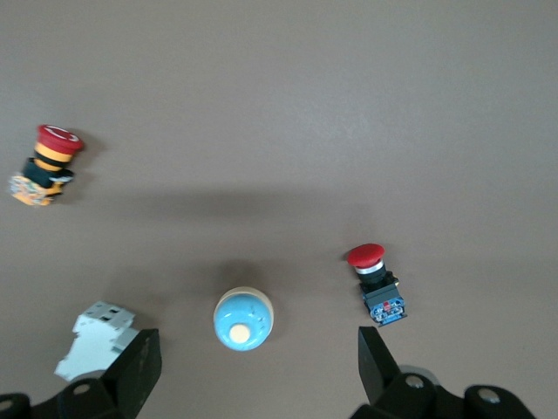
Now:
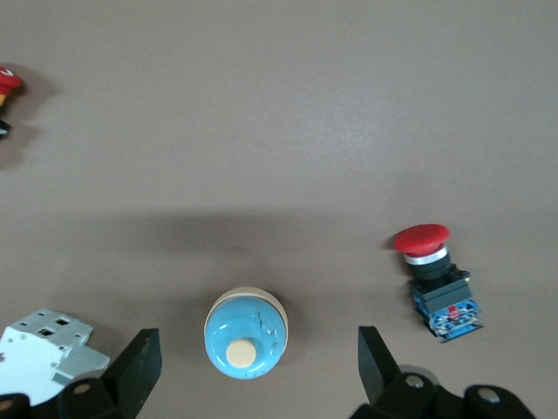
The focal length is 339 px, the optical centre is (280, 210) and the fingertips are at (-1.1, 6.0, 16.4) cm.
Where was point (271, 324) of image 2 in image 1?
[260, 313]
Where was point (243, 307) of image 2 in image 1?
[242, 302]
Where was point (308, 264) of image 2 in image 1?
[288, 271]
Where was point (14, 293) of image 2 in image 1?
[79, 291]
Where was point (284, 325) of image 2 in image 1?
[270, 314]
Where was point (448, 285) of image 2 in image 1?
[383, 287]
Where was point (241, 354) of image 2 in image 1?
[239, 334]
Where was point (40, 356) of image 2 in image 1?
[103, 334]
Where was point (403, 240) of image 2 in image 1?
[353, 256]
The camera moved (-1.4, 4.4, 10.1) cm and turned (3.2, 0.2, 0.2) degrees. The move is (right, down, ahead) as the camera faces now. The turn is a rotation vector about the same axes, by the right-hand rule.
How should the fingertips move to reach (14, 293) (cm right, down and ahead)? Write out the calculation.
In image 1: (79, 291)
Lens distortion: small
Without the rotation = (79, 291) rotated by (-3.2, -0.2, -0.2) degrees = (75, 312)
Disparity in x = 75 - 14 = 61 px
Pixels from centre = 75 - 280 = -205 px
Depth = (focal length * move right - pixels from centre * move ahead) / disparity = (339 * (-1.4) - (-205) * 10.1) / 61 = (-474.6 - (-2070.5)) / 61 = 1595.9 / 61 = 26.2 cm
Right of the camera ~ -20.9 cm
Down from the camera ~ 6.5 cm
From the fingertips = (right, down, depth) - fingertips = (-20.9, 6.5, 26.2) - (-1.1, 6.0, 16.4) = (-19.8, 0.5, 9.8) cm
Would closing now pinch that exact spot? no
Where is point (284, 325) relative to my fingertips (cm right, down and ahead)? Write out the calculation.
In image 1: (270, 314)
Lens distortion: small
Without the rotation = (270, 314) rotated by (-3.2, -0.2, -0.2) degrees = (269, 335)
Disparity in x = 269 - 284 = -15 px
Pixels from centre = 269 - 280 = -11 px
Depth = (focal length * move right - pixels from centre * move ahead) / disparity = (339 * (-1.4) - (-11) * 10.1) / (-15) = (-474.6 - (-111.1)) / (-15) = -363.5 / (-15) = 24.2 cm
Right of the camera = (x - centre x) * depth / focal length = (284 - 280) * 24.2 / 339 = 0.3 cm
Down from the camera = (y - centre y) * depth / focal length = (325 - 210) * 24.2 / 339 = 8.2 cm
From the fingertips = (right, down, depth) - fingertips = (0.3, 8.2, 24.2) - (-1.1, 6.0, 16.4) = (1.4, 2.2, 7.8) cm
Would closing now pinch that exact spot? no
